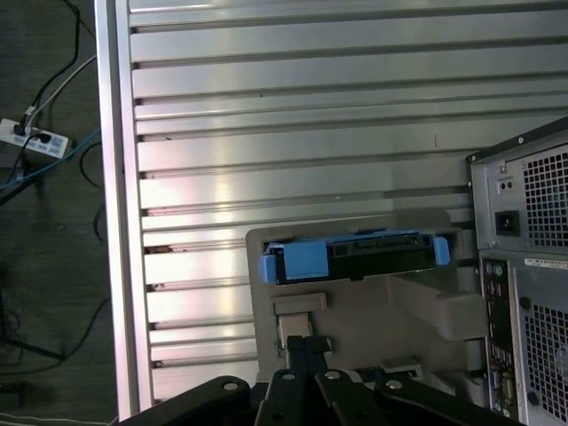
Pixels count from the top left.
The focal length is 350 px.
Q: From this vantage point, how far off is the power strip at [35, 143]?
A: 1.175 meters
Q: Please compare point [292, 398] and point [78, 94] and say which is nearer to the camera.
A: point [292, 398]
Q: For this image, determine the depth of point [287, 292].
A: 0.363 meters
Q: Camera-wise, point [513, 99] or point [413, 298], which is closer?
A: point [413, 298]
Q: Between point [287, 292] and the power strip at [35, 143], what's the distance?
A: 1.212 meters
Q: I want to know how far point [513, 99] is from point [292, 398].
A: 0.426 meters
